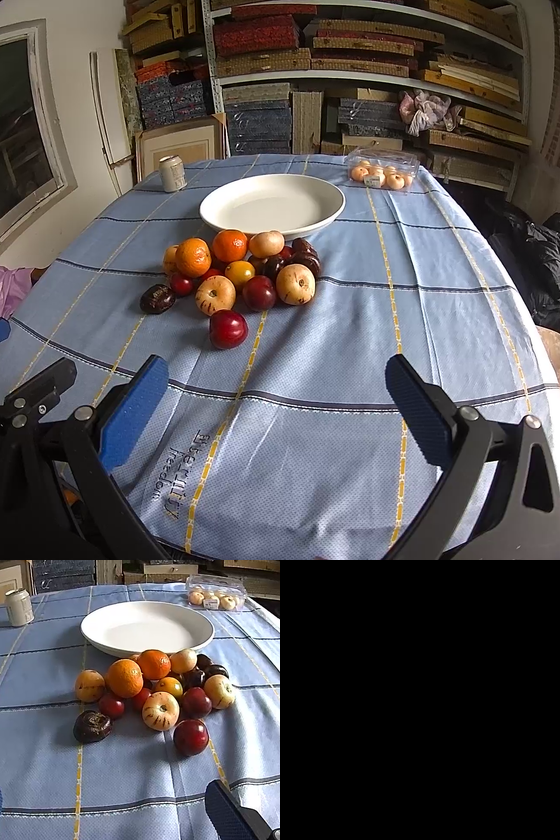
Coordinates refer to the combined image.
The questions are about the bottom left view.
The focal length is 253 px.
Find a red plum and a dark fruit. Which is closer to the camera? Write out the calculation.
Red plum: at (190, 736), depth: about 25.8 cm
Dark fruit: at (92, 725), depth: about 29.4 cm
Compare the depths: 25.8 < 29.4
Closer: red plum
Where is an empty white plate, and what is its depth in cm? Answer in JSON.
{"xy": [147, 632], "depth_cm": 48.9}
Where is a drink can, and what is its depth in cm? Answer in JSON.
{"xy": [19, 606], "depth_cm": 55.3}
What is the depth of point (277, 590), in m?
1.272
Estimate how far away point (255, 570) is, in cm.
122.1
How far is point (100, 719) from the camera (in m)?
0.302
